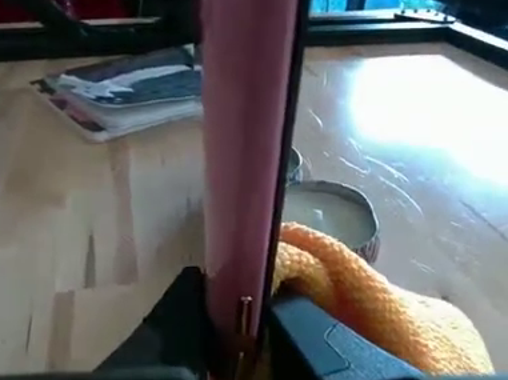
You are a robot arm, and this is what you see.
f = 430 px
1. the microfiber cloth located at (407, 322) less than 2 centimeters from the end effector fingertips
no
